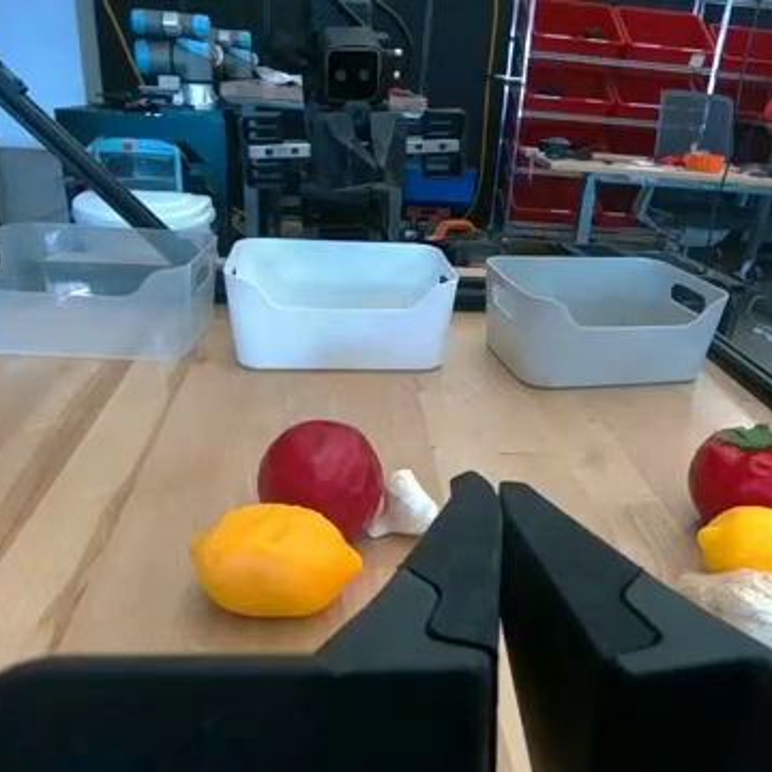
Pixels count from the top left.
- Operator question: how far should I jog the arm left/right and up/down to center on the garlic bulb at (410, 513)? Use centimeters. Reply in plain English.
- Jog 2.5 cm left and 14.3 cm down.
- Relative to where the hand is now, is the red tomato at (753, 470) left or right? Reply in plain English.
- right
- Along the approach axis, how far is the garlic bulb at (410, 513) ahead of the jaws? Use centimeters. Reply in plain English.
- Around 23.8 cm forward.
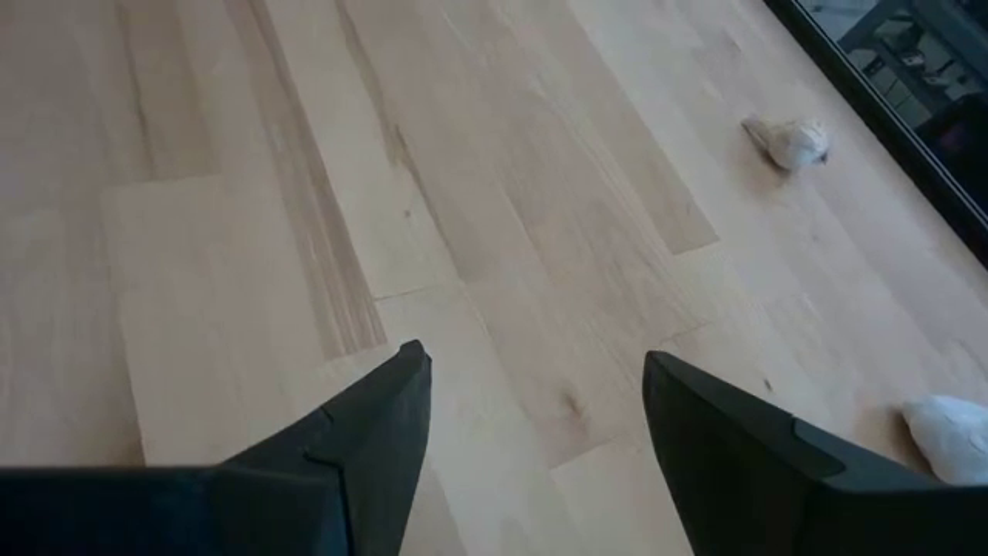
- Operator question: how far should I jog the arm left/right and up/down to center on the whitish garlic bulb at (794, 141)? Use centimeters. Reply in plain English.
- Jog 21.6 cm right and 2.1 cm up.
- Along the approach axis, how far is the whitish garlic bulb at (794, 141) ahead of the jaws? Use centimeters. Reply in plain English.
- Around 29.7 cm forward.
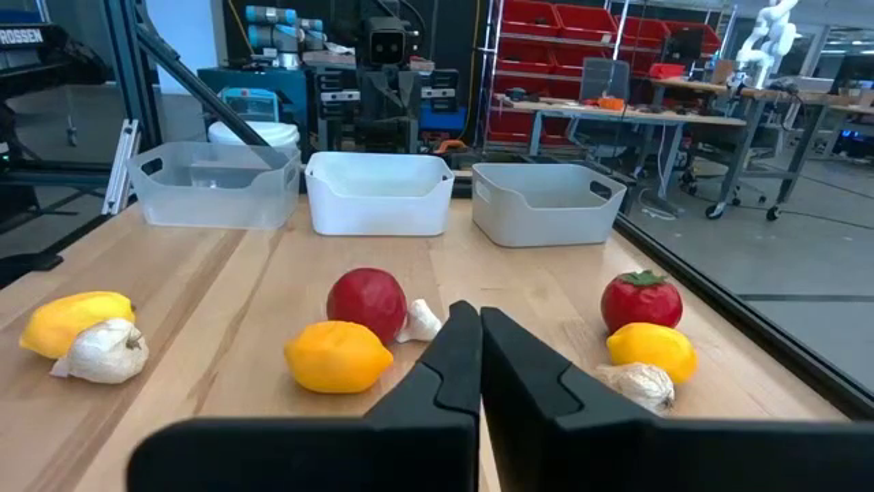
- Operator question: how far should I jog the arm left/right and up/down to center on the garlic bulb at (638, 380)? Use centimeters. Reply in plain English.
- Jog 13.0 cm right and 14.3 cm down.
- Along the approach axis, how far is the garlic bulb at (638, 380) ahead of the jaws? Use centimeters. Reply in plain English.
- Around 16.4 cm forward.
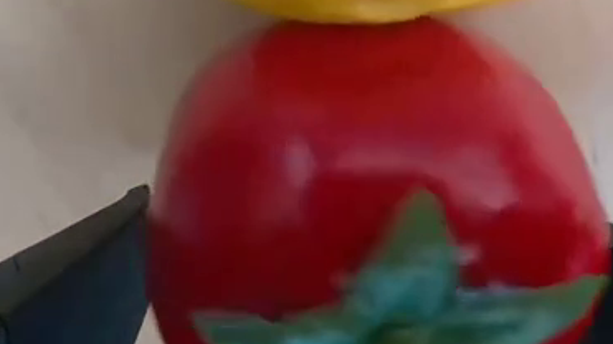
- Operator question: how far should I jog the arm left/right and up/down to center on the red tomato? Use centimeters. Reply in plain English.
- Jog 0.6 cm left and 3.2 cm up.
